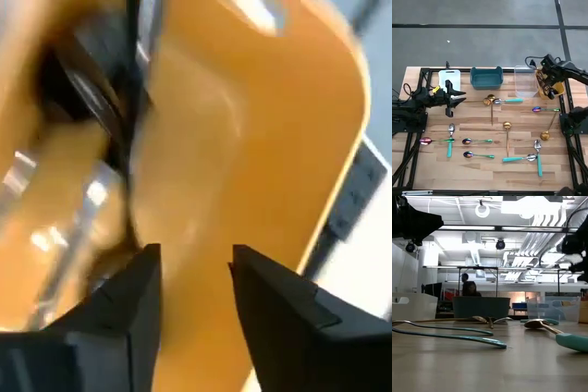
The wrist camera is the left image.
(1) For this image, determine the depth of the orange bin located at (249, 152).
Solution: About 18.3cm
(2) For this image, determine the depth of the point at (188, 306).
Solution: About 16.5cm
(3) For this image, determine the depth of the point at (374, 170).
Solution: About 25.1cm
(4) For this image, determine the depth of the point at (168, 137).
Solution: About 17.9cm
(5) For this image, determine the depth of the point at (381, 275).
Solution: About 30.9cm
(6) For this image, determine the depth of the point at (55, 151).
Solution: About 15.2cm
